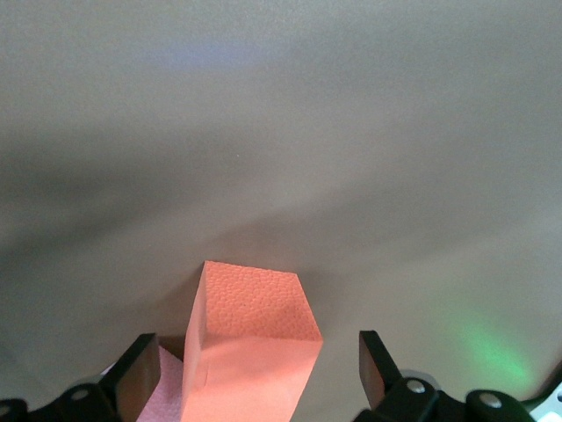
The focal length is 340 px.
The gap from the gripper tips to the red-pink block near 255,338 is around 0.8 cm.
